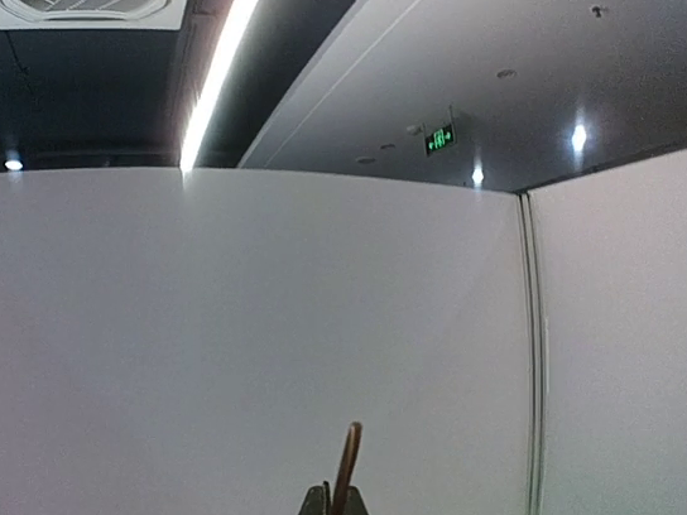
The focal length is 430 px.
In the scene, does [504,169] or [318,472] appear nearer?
[318,472]

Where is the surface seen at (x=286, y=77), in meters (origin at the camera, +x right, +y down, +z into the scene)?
(-0.381, -1.222, 2.705)

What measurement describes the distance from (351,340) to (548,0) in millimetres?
1699

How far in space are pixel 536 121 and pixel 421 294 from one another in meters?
2.344

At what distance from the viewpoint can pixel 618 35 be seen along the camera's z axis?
5.260 ft

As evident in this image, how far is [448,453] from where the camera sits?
2.699ft

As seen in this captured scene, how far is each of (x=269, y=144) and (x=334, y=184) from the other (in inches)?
99.34

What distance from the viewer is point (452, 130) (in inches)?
110.31

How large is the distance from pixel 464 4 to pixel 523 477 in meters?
1.777

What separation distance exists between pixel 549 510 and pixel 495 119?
2414 mm

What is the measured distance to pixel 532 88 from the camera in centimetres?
222.3

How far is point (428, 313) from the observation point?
0.839 meters

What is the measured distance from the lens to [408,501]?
76.4 cm

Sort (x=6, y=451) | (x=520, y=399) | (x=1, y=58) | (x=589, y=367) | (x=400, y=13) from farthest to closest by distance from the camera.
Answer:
1. (x=1, y=58)
2. (x=400, y=13)
3. (x=520, y=399)
4. (x=589, y=367)
5. (x=6, y=451)

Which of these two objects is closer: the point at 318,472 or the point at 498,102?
the point at 318,472

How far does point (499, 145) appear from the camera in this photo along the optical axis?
3000 millimetres

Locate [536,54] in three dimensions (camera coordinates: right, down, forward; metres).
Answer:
(0.994, -1.054, 1.889)

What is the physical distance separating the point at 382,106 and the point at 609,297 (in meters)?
2.083

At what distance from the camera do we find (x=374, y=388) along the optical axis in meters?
0.763

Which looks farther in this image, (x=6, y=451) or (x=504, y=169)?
(x=504, y=169)

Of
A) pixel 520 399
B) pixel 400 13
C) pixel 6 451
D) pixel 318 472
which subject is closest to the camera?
pixel 6 451

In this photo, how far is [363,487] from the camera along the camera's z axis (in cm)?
72.4

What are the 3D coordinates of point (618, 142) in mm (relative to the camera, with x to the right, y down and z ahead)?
(2003, -866, 2607)
